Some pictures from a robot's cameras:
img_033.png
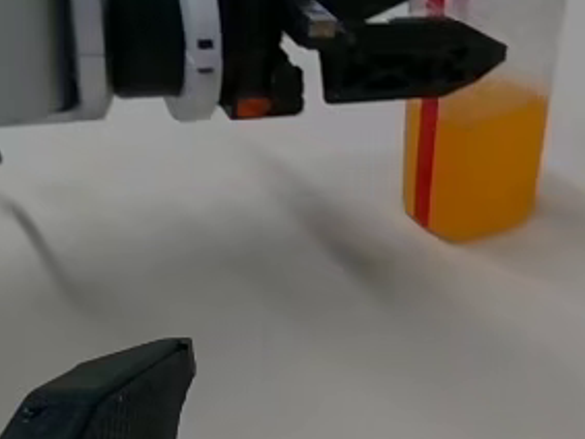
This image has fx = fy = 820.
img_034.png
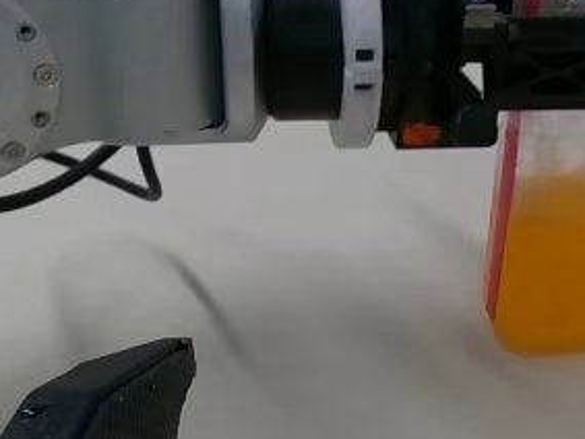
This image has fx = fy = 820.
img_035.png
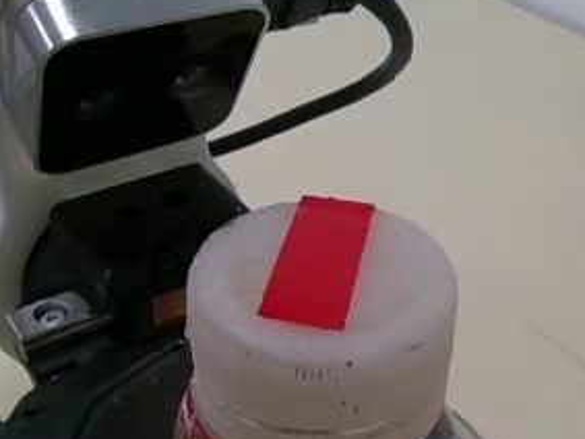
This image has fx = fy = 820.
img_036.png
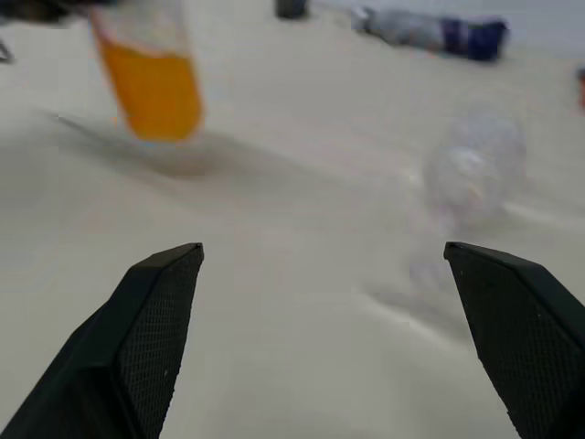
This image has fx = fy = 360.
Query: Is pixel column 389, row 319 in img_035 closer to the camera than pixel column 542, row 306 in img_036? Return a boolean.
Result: False
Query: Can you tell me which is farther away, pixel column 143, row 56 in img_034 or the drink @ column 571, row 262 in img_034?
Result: drink @ column 571, row 262 in img_034
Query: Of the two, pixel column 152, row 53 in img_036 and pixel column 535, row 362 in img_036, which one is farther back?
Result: pixel column 152, row 53 in img_036
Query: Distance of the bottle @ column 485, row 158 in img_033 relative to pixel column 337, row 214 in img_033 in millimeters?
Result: 75
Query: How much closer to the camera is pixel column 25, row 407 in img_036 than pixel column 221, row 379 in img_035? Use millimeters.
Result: 67
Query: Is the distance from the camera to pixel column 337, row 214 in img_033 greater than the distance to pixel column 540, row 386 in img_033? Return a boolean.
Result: True
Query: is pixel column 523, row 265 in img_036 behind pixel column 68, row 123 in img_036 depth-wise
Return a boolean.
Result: False
